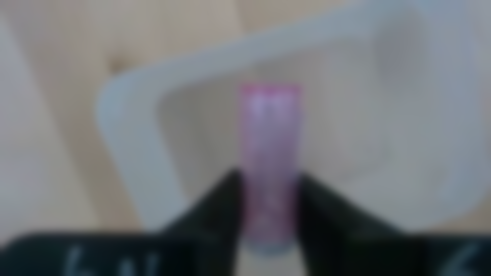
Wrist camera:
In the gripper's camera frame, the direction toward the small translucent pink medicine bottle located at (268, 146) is up.
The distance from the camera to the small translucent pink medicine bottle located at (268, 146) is 87 mm.
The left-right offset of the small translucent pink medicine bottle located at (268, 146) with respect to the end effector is 2 mm left.
